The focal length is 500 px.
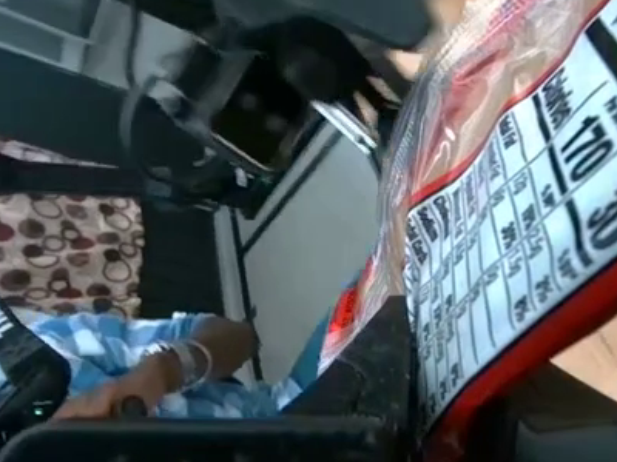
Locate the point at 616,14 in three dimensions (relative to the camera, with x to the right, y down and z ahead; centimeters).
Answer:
(4.6, -3.3, 7.0)

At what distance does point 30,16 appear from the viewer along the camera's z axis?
3214 mm

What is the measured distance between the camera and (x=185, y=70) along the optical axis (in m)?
0.230

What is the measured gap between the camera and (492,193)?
8.2 cm

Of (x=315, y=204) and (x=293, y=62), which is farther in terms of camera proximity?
(x=315, y=204)

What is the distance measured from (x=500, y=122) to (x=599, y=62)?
0.072 ft

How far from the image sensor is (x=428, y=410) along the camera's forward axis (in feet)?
0.243

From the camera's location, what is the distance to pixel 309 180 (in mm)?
2248

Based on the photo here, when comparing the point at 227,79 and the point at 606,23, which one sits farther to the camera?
the point at 227,79

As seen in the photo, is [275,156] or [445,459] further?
[275,156]

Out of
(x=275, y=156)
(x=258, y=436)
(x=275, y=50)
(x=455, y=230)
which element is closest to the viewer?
(x=258, y=436)

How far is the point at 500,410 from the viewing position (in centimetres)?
6.1

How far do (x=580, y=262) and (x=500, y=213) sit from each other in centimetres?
2.2

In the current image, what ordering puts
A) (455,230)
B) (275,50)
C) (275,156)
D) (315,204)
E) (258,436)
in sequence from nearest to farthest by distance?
(258,436) → (455,230) → (275,50) → (275,156) → (315,204)

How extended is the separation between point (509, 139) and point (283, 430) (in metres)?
0.068

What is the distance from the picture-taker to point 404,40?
136 mm

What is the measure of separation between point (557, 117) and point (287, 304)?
2.148 meters

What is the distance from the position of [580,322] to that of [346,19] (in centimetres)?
11.9

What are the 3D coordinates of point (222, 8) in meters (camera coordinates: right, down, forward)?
(-0.028, -0.075, 0.173)

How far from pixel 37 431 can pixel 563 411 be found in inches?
2.07

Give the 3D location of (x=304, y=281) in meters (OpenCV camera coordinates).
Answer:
(-0.010, 0.209, 2.119)

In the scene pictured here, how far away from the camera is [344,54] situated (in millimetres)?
225

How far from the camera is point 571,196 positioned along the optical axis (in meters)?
0.063
